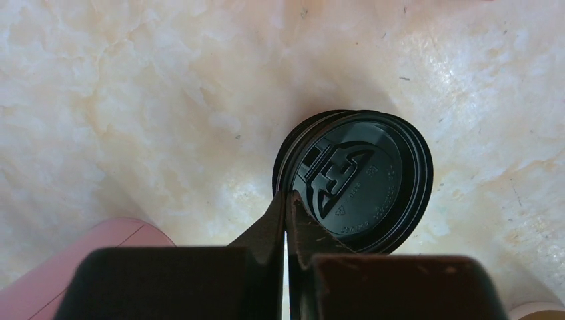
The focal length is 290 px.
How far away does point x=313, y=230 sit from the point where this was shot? ~9.2 centimeters
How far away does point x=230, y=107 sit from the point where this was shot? ~22.0 centimeters
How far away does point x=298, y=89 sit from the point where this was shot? ~21.1 centimeters
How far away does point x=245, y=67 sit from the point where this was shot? ~21.1 centimeters
